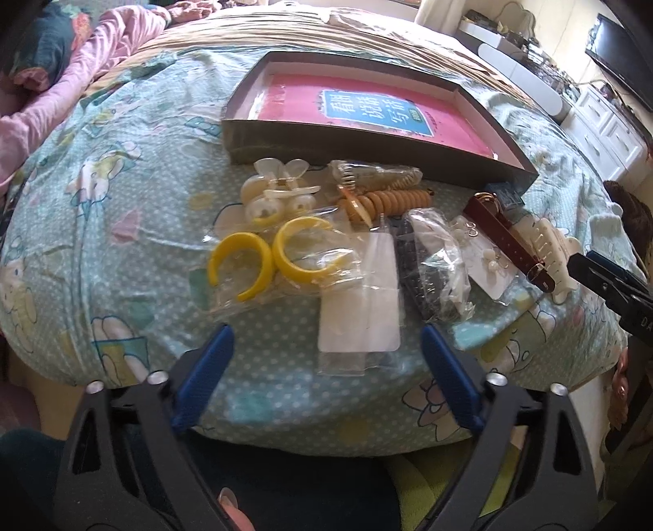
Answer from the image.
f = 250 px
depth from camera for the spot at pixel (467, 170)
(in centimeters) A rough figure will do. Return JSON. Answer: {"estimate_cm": 18}
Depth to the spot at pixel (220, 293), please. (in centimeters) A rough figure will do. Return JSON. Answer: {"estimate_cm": 13}
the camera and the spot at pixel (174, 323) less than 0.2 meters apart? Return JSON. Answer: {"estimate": true}
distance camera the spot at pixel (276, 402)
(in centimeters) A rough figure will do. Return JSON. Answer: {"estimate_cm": 11}
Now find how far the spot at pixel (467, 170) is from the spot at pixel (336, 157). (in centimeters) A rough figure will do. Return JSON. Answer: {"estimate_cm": 12}
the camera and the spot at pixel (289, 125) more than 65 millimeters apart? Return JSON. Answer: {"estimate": true}
